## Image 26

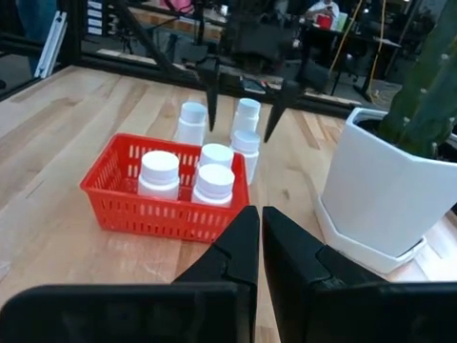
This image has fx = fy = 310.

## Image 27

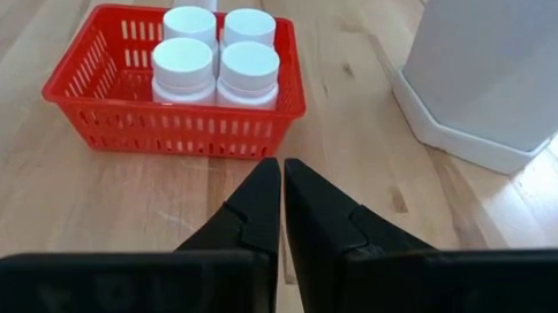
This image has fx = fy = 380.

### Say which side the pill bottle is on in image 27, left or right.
Left.

